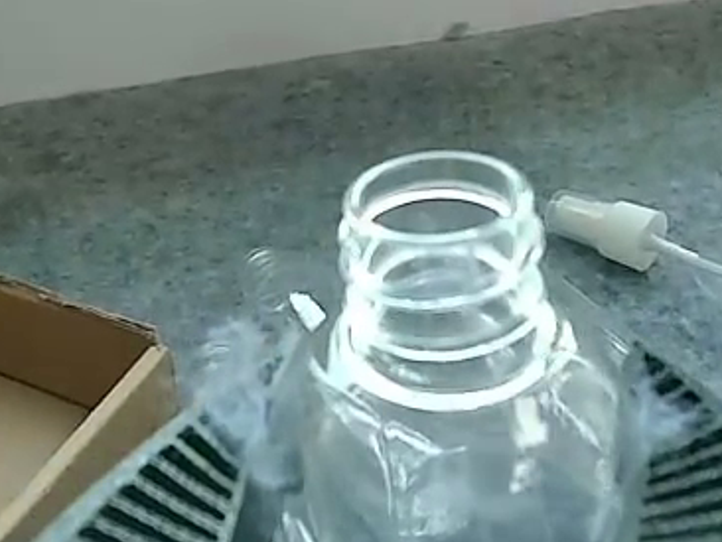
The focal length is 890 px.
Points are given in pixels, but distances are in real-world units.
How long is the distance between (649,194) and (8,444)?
11.39 inches

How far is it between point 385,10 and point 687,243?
204 mm

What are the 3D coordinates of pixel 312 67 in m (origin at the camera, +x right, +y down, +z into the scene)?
(-0.029, -0.120, 0.521)

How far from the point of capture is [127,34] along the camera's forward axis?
43.2 centimetres

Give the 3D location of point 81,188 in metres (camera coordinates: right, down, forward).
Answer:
(-0.128, -0.038, 0.406)

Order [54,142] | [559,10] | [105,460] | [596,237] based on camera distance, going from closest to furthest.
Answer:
[105,460], [596,237], [54,142], [559,10]

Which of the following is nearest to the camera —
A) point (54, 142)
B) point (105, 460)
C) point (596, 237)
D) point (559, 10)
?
point (105, 460)

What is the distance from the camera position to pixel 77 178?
1.359 ft

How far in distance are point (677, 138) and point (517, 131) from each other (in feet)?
0.261

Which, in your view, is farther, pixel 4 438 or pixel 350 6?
pixel 350 6

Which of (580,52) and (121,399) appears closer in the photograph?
(121,399)

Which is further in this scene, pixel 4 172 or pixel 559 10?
pixel 559 10

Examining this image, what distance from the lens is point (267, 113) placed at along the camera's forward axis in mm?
472

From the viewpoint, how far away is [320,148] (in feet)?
1.444

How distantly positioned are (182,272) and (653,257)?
0.191 m

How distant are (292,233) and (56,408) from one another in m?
0.129

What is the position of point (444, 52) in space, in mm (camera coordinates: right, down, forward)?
(51, -134, 539)

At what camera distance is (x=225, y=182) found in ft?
1.354

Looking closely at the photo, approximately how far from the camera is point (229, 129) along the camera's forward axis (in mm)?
456

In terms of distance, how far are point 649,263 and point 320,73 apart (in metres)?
0.234

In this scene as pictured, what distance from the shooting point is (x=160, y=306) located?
34.0 centimetres

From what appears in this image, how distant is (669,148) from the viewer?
1.456 ft

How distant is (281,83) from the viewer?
50.2cm
